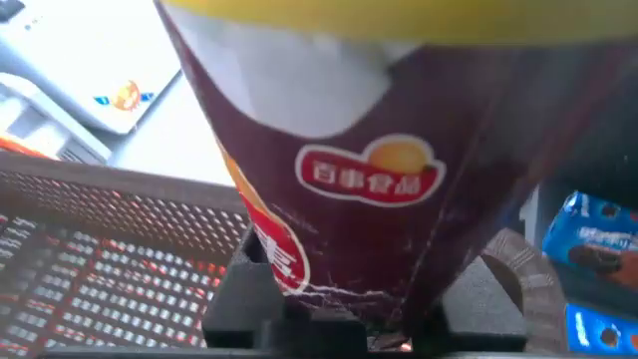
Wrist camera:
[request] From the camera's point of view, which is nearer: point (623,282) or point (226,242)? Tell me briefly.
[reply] That's point (226,242).
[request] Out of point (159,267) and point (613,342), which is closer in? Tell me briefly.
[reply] Going with point (159,267).
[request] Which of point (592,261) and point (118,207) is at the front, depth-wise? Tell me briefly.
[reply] Closer: point (118,207)
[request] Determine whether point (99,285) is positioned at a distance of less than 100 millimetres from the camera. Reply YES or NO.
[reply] NO
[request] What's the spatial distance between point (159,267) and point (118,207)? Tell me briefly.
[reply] ~60 millimetres
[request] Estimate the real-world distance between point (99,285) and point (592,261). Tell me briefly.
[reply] ~558 millimetres
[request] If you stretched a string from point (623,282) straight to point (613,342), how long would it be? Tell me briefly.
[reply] Roughly 103 millimetres.
